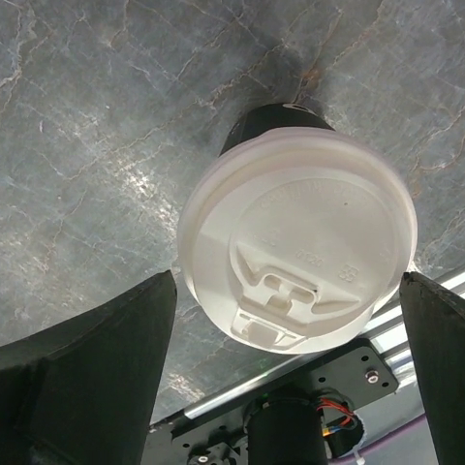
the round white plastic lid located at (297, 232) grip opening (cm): 7.8
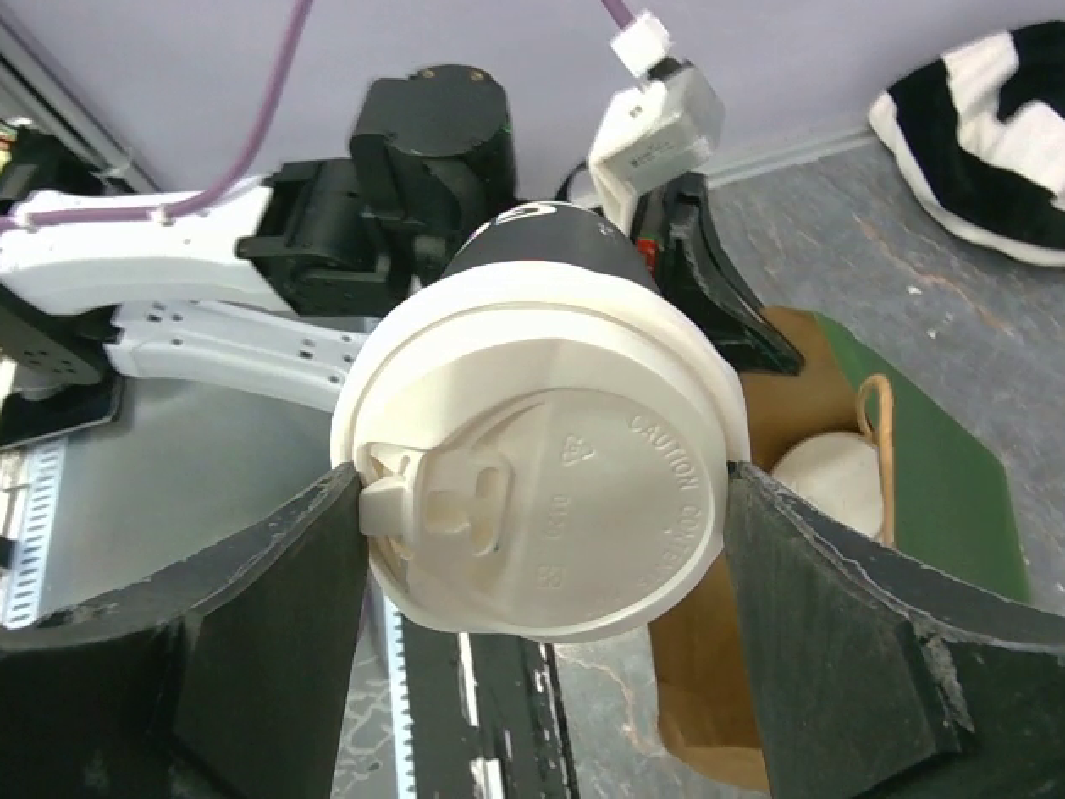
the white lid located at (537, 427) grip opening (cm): 7.5
